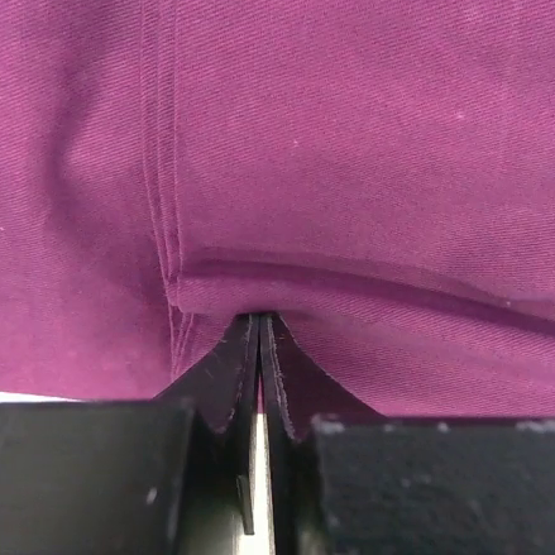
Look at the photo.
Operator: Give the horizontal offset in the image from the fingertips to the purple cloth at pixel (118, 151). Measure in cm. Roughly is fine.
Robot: 3 centimetres to the left.
